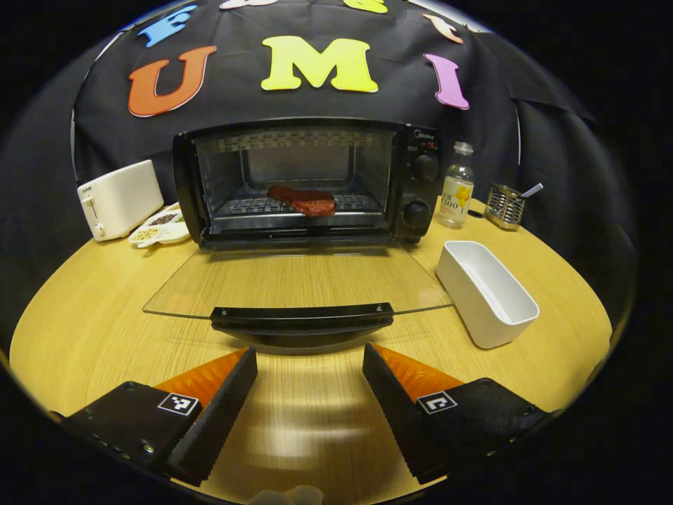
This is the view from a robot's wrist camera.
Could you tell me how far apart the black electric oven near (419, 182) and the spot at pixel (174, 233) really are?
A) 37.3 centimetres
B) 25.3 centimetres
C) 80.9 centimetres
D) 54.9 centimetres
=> A) 37.3 centimetres
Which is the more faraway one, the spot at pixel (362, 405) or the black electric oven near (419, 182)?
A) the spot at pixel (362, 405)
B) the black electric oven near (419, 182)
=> B) the black electric oven near (419, 182)
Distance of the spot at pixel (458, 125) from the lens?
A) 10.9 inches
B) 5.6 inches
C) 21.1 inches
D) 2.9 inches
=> C) 21.1 inches
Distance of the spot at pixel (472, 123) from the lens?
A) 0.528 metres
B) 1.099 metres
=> A) 0.528 metres
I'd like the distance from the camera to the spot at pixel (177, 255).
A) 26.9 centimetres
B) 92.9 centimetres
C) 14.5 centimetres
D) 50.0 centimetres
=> A) 26.9 centimetres
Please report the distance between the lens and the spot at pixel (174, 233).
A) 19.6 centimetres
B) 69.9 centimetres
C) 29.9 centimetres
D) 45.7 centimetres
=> C) 29.9 centimetres
